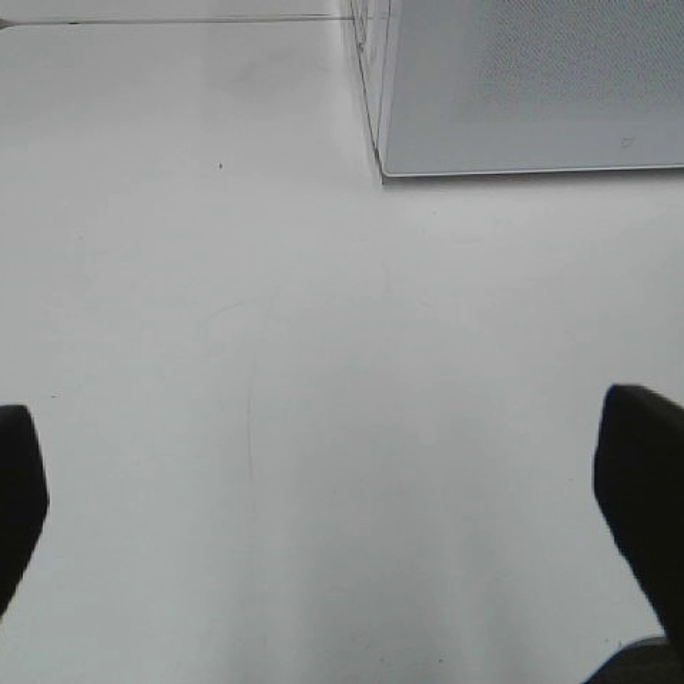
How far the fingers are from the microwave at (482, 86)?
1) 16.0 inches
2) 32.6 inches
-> 1) 16.0 inches
